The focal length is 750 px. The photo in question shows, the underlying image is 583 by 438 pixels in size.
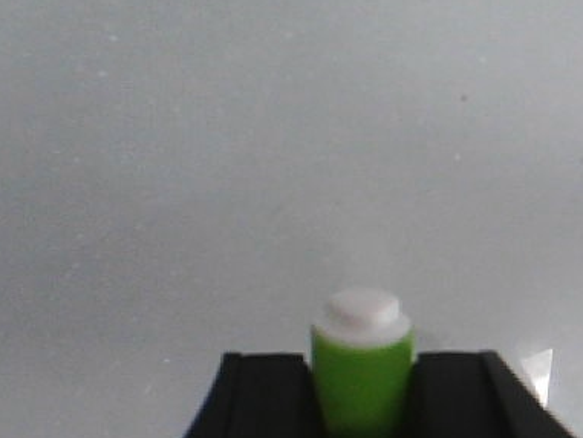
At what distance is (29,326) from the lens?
0.479 feet

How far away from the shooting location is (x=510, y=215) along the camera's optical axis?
0.14 m

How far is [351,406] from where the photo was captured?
0.10 metres

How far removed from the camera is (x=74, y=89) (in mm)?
138

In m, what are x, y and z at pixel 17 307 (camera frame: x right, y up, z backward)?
(-0.051, -0.016, -0.145)

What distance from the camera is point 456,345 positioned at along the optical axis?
142 millimetres

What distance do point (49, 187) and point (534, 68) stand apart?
0.09m

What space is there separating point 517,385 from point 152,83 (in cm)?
8.1

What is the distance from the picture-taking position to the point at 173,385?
0.15 meters

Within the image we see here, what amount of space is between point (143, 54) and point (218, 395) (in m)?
0.07

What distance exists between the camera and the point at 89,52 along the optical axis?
136 millimetres

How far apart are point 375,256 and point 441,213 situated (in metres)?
0.01

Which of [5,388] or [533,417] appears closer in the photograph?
[533,417]

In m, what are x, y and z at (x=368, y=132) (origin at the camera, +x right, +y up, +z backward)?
(0.014, 0.016, -0.136)

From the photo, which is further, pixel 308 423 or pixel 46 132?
pixel 46 132

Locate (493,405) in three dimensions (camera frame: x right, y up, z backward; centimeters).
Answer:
(2.7, -2.5, -9.8)

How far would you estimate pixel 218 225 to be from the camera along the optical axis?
0.462 feet

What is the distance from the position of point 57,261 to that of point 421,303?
0.07m

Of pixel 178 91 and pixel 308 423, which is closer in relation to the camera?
pixel 308 423

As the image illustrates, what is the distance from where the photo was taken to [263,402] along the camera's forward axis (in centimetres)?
10.0

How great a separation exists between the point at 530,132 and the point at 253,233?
0.05 metres
